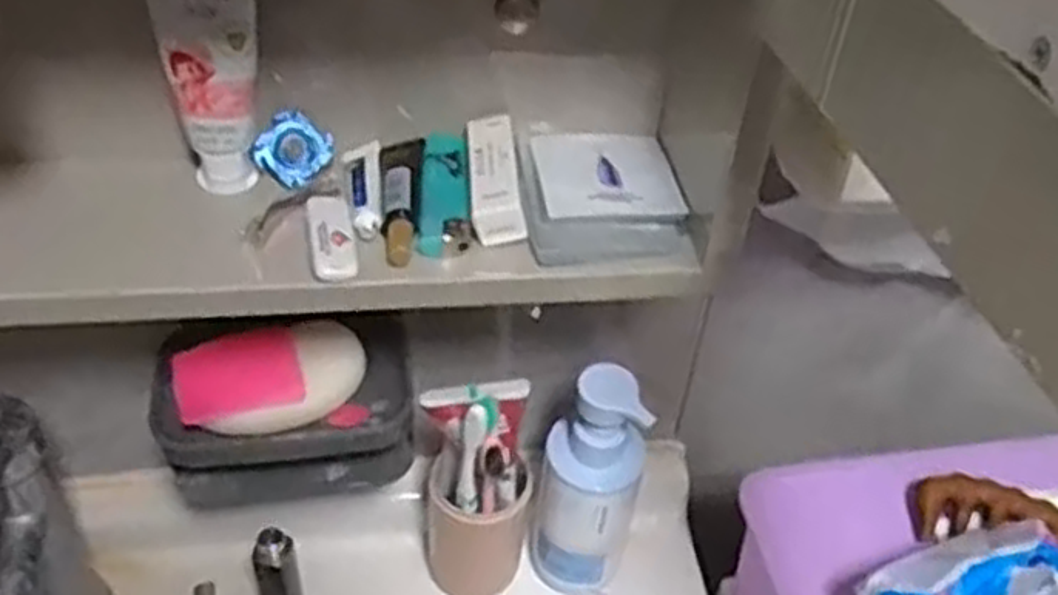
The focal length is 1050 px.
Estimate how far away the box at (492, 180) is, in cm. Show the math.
Opposite edges: (483, 117), (502, 244)
Real span ≈ 5.7 cm
Apparent span = sqrt((502 - 483)^2 + (244 - 117)^2) = 128 px
Depth = focal length * real span / apparent span = 1050 * 5.7 / 128 = 46.8 cm
